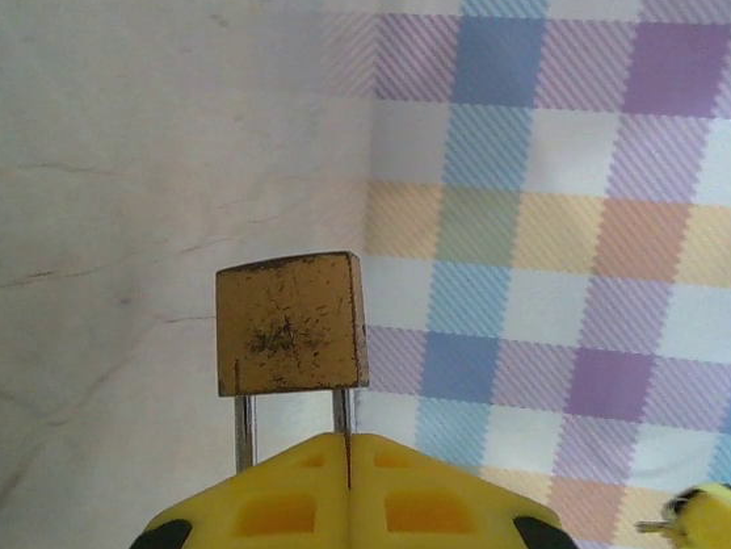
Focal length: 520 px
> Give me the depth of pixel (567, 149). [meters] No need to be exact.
roughly 0.56 meters
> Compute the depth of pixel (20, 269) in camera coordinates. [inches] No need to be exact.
roughly 3 inches
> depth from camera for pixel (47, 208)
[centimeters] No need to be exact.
roughly 8 centimeters
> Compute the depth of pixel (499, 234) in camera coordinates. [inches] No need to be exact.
roughly 23 inches
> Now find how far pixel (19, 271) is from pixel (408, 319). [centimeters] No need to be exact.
roughly 56 centimeters
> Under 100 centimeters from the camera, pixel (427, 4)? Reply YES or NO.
YES
